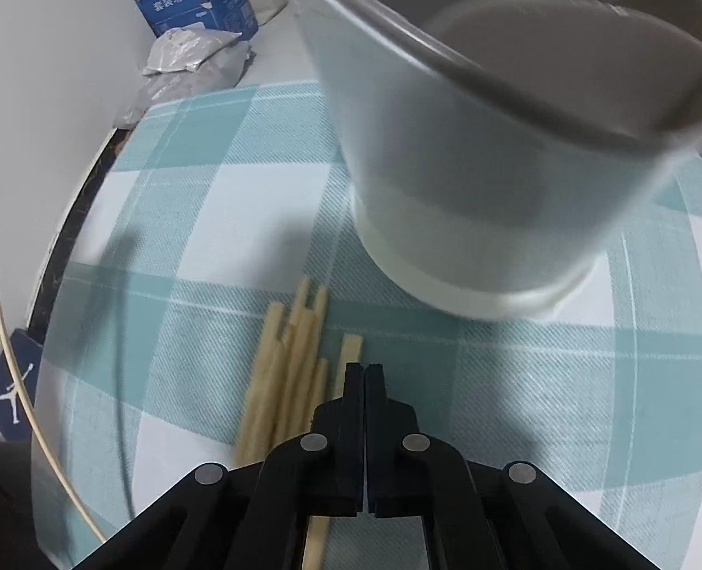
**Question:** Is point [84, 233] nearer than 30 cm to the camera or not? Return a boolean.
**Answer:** true

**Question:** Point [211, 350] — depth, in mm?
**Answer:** 148 mm

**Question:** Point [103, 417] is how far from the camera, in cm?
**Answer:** 14.1 cm

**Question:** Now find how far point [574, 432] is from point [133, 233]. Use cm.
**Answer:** 25.8 cm

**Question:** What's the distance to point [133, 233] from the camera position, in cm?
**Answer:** 18.2 cm

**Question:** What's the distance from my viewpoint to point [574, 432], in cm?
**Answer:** 10.6 cm

